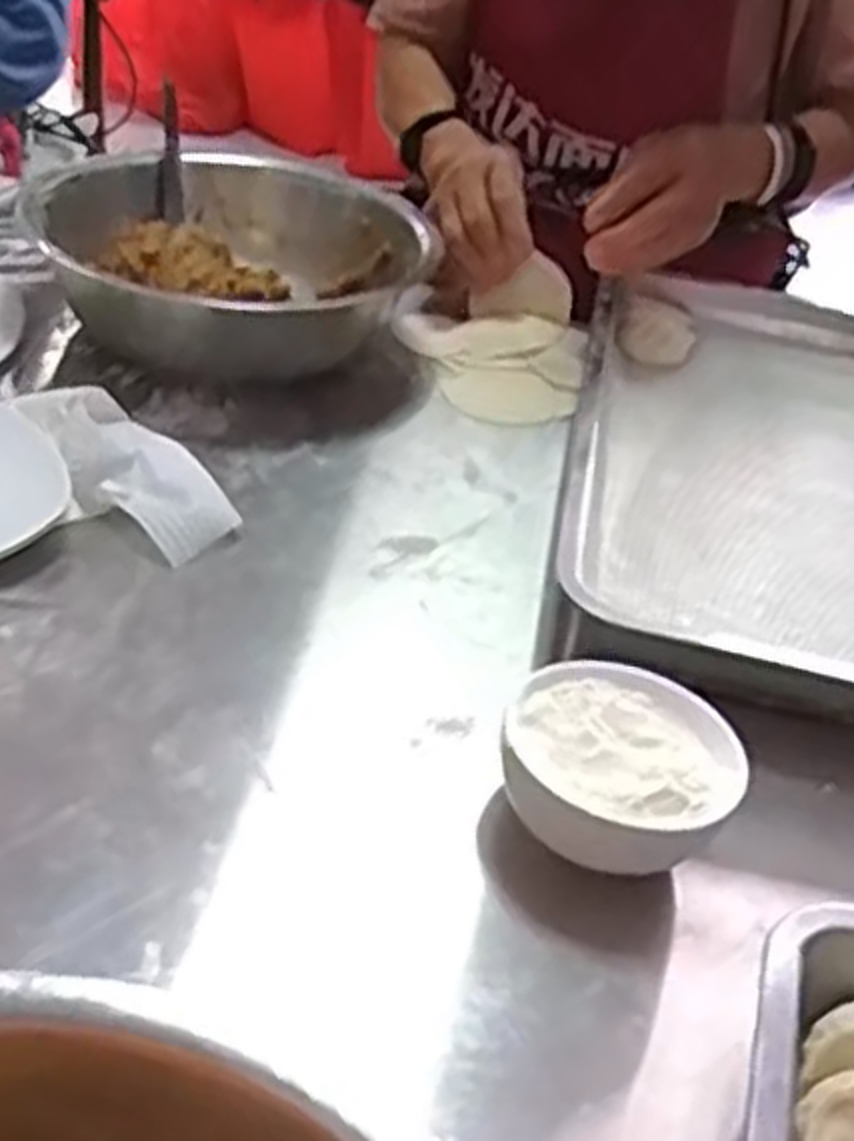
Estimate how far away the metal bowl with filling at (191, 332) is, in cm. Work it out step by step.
Edge pixels: (22, 225), (442, 252)
Physical size: about 28.9 cm
Size in pixels = sqrt((442 - 22)^2 + (252 - 225)^2) = 421 px
Focal length: about 1280 px
Depth = focal length * physical size / size in pixels = 1280 * 28.9 / 421 = 87.9 cm
